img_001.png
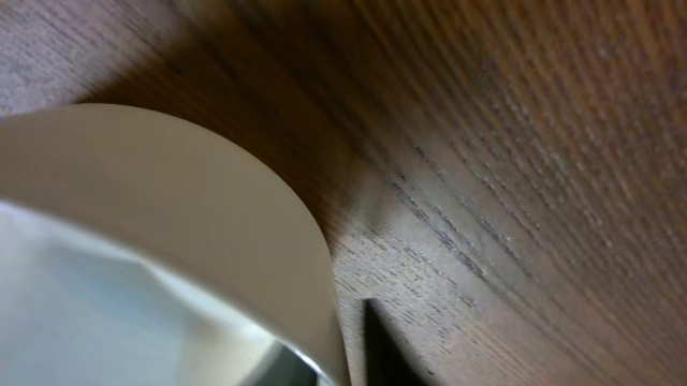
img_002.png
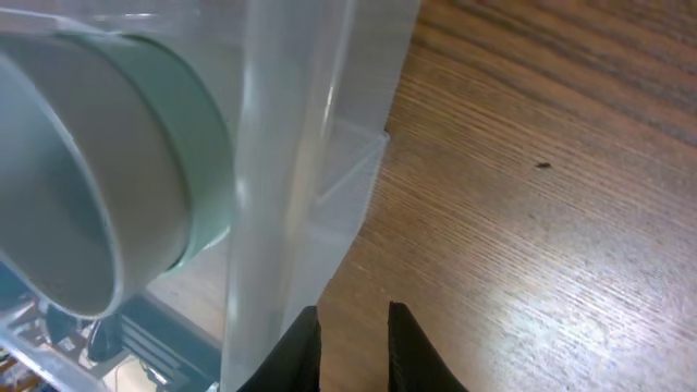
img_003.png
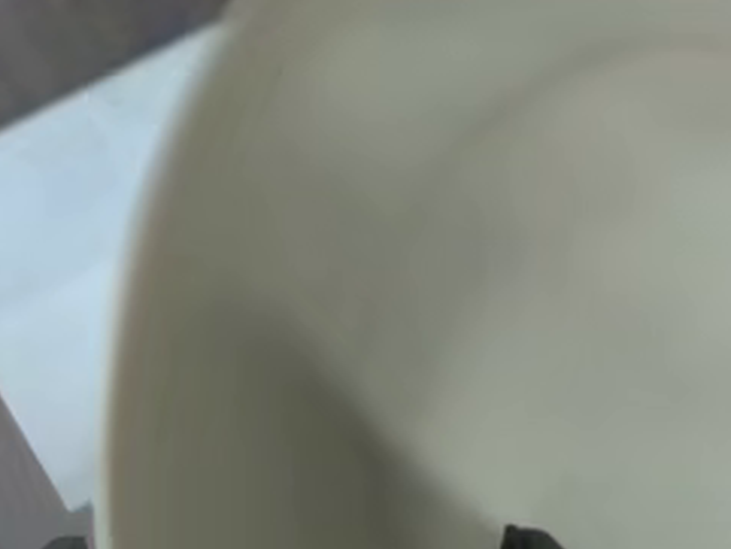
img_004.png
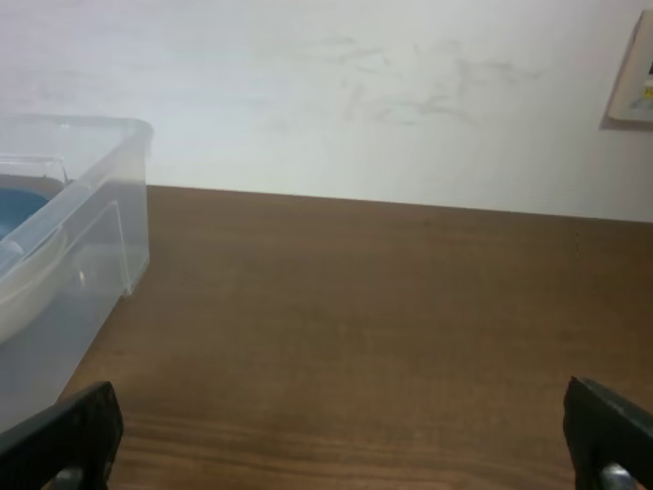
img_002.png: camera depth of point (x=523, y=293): 18.8 cm
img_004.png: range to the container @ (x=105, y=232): 34.2 cm
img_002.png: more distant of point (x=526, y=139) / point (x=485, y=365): point (x=485, y=365)
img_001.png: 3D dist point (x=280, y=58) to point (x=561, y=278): 10.2 cm
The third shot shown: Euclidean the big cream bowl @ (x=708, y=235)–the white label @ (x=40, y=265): 12.2 cm
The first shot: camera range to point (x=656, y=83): 7.0 cm
